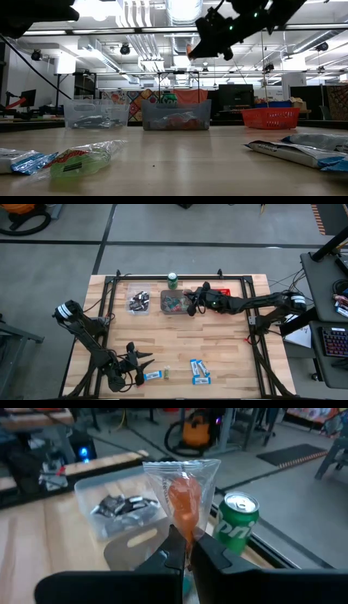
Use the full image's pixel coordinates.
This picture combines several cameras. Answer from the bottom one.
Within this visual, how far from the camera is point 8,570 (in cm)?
31.2

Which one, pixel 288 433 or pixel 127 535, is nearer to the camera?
pixel 127 535

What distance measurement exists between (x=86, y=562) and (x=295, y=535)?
1.701 m

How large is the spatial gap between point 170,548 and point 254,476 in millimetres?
2520

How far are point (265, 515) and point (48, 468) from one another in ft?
5.759

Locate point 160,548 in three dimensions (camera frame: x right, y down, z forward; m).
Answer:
(-0.005, 0.018, 0.074)

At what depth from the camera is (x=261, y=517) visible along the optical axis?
5.548 ft

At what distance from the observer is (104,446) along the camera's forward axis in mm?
3045

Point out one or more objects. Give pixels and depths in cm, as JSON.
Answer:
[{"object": "orange wrapped sweet", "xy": [185, 506], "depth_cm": 9.3}]

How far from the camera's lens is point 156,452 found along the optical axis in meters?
2.818

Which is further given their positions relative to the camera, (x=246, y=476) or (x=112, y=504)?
(x=246, y=476)

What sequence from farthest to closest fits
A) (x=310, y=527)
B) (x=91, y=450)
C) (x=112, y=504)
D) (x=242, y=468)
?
1. (x=242, y=468)
2. (x=91, y=450)
3. (x=310, y=527)
4. (x=112, y=504)

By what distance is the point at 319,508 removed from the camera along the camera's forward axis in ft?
5.941

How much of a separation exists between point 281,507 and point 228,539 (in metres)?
1.826

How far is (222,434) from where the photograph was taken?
2755 mm

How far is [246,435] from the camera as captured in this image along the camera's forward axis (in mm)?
2922

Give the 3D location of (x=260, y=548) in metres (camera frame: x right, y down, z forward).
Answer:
(0.172, 0.086, 0.349)

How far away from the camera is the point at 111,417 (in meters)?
4.469
